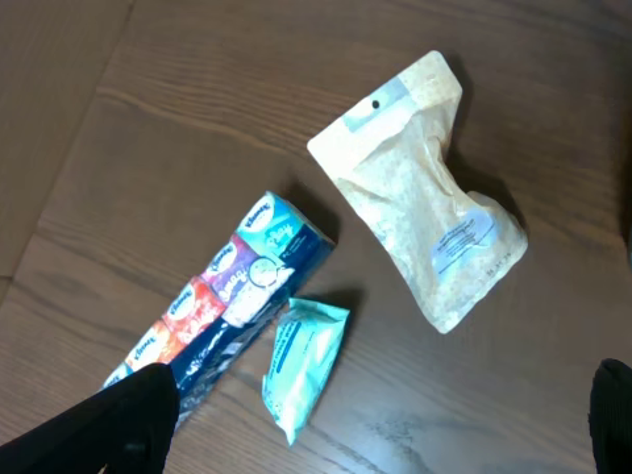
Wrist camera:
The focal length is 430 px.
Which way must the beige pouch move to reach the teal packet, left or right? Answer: left
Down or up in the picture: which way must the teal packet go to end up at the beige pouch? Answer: up
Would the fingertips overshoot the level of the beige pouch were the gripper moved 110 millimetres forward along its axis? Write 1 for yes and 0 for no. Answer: 0
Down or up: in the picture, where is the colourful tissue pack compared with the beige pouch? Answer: down
